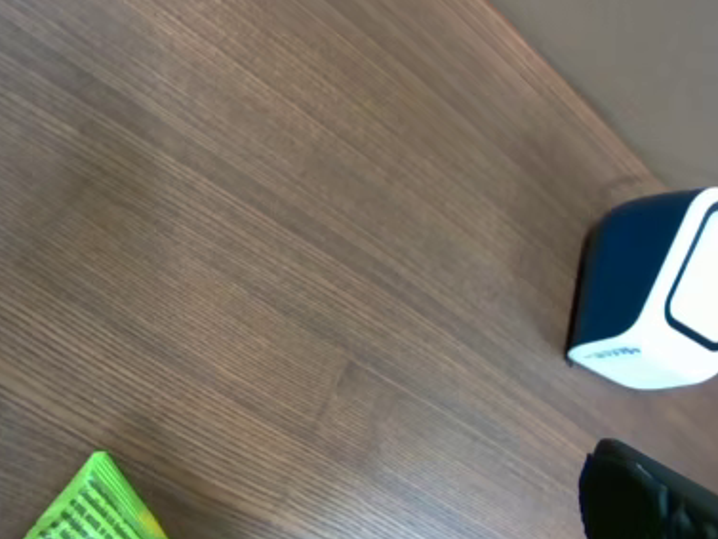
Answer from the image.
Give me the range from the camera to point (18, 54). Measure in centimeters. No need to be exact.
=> 26 cm.
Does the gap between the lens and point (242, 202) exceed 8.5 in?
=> Yes.
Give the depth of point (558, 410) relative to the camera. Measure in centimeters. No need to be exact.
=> 43 cm.
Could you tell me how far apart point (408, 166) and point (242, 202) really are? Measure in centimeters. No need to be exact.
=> 12 cm.
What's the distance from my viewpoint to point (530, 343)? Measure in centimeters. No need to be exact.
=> 42 cm.
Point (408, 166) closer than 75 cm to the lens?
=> Yes.
